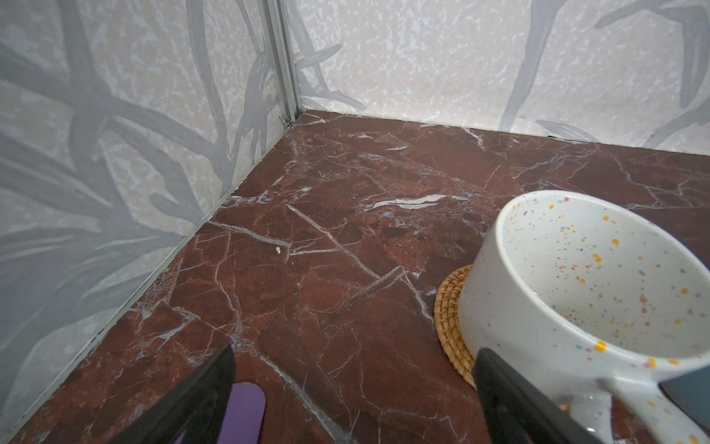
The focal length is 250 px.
Please report the distance between the lens and pixel (81, 76). Give it in mm. -> 211 millimetres.
Which is the more faraway one, pixel (138, 143) or pixel (554, 114)? -> Pixel (554, 114).
Pixel (350, 91) is how far from the camera? Give it in mm. -> 461 millimetres.
Give me the depth of pixel (383, 101). Give it in mm. -> 458 millimetres.
Please report the distance between the lens and pixel (571, 390). Give it in mm. -> 115 millimetres.
